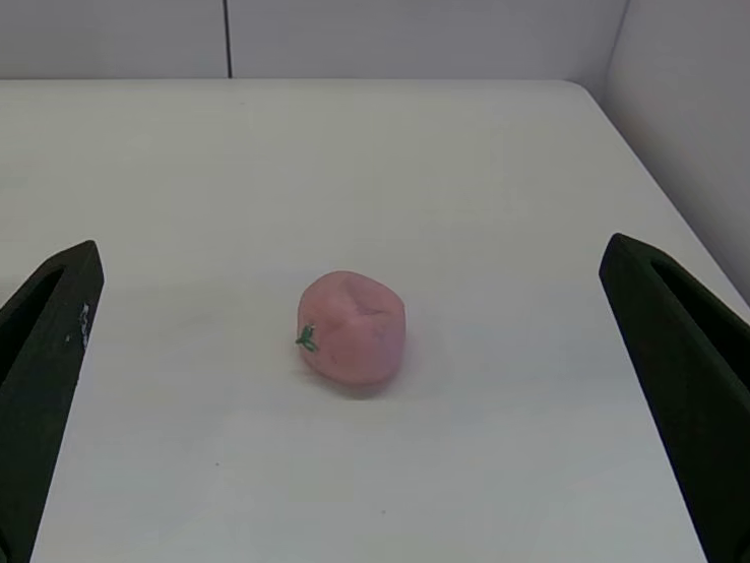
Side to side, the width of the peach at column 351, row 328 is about 5 cm.
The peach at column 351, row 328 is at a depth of 31 cm.
